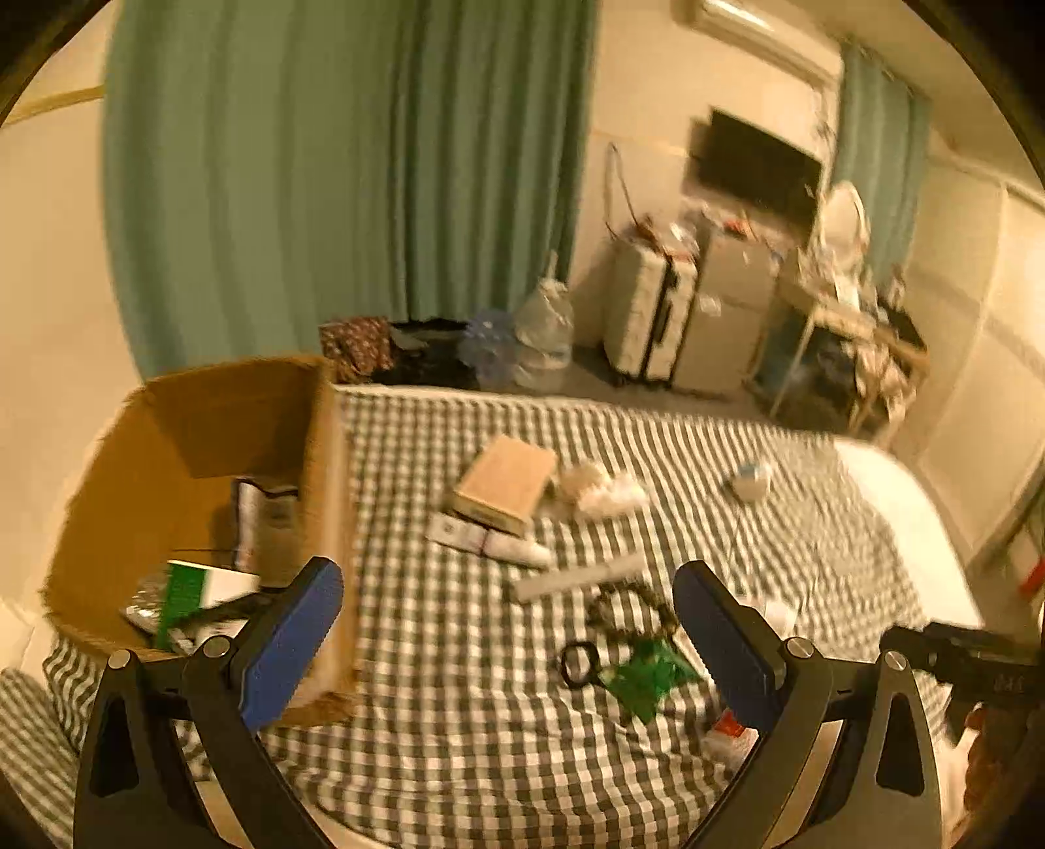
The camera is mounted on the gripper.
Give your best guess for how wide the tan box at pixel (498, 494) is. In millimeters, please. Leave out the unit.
74
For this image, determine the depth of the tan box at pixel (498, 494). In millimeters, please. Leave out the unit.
367
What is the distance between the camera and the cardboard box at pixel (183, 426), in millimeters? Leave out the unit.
315
